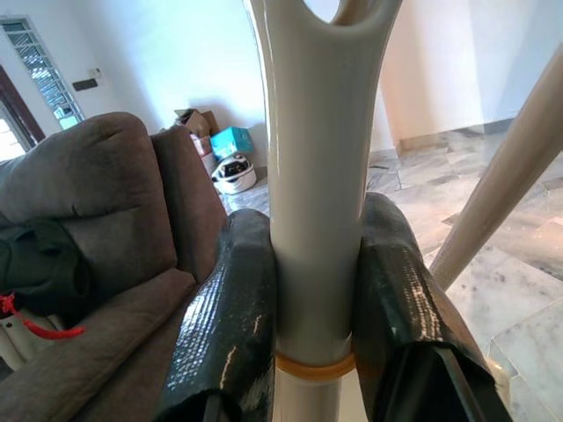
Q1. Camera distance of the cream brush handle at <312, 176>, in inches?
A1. Roughly 2.7 inches

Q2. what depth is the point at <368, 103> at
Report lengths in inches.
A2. Roughly 2.7 inches

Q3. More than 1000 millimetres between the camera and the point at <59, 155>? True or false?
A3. False

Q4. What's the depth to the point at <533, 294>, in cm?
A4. Roughly 103.7 centimetres

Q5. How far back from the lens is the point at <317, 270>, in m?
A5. Roughly 0.074 metres

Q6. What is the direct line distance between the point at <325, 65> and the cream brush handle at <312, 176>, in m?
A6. Roughly 0.020 metres

